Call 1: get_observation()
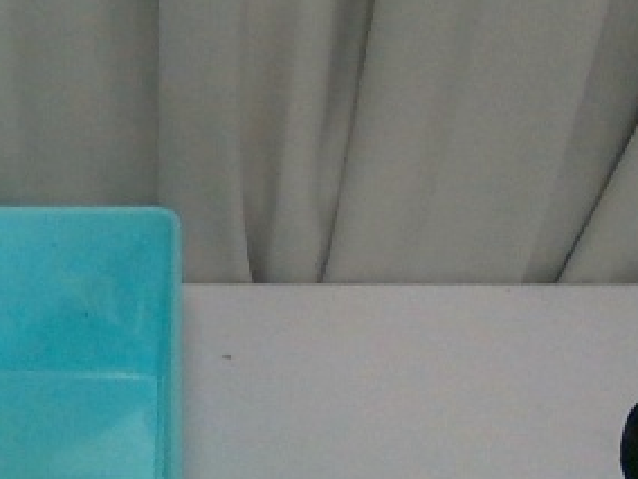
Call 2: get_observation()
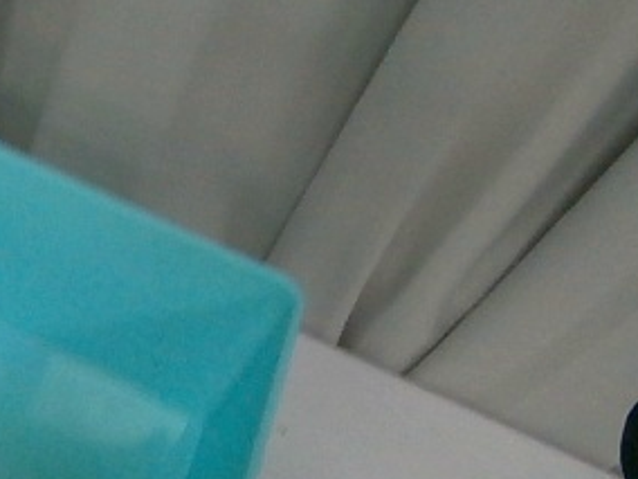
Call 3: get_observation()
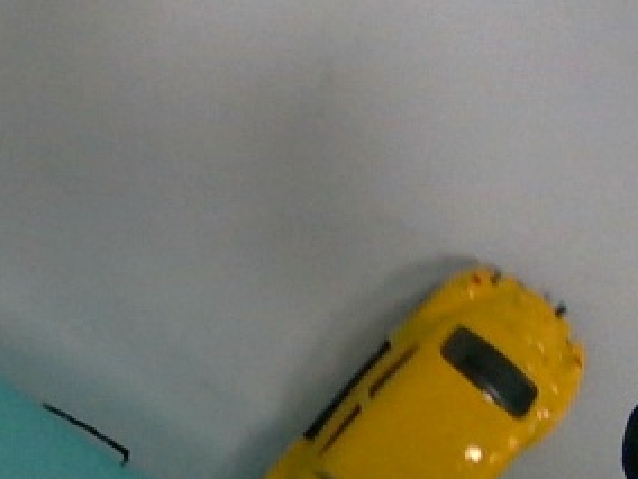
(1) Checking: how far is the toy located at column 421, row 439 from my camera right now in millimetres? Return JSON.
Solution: {"answer_mm": 233}
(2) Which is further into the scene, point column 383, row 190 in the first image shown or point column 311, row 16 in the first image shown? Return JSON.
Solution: {"answer": "point column 383, row 190 in the first image shown"}
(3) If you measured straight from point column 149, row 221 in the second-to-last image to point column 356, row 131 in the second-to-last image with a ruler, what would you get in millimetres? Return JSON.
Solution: {"answer_mm": 105}
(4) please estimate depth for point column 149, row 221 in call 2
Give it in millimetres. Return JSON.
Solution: {"answer_mm": 383}
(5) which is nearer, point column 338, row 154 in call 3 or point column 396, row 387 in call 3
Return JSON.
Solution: {"answer": "point column 396, row 387 in call 3"}
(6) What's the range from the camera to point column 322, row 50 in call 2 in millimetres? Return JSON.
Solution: {"answer_mm": 406}
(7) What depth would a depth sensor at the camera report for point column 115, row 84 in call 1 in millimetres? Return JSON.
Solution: {"answer_mm": 481}
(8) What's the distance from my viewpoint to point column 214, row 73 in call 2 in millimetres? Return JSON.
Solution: {"answer_mm": 417}
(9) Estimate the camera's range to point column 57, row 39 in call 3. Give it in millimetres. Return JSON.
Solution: {"answer_mm": 293}
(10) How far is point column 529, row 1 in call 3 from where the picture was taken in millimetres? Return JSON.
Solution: {"answer_mm": 266}
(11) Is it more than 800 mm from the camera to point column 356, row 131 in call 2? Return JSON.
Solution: {"answer": false}
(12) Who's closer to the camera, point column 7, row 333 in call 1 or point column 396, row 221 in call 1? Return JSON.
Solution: {"answer": "point column 7, row 333 in call 1"}
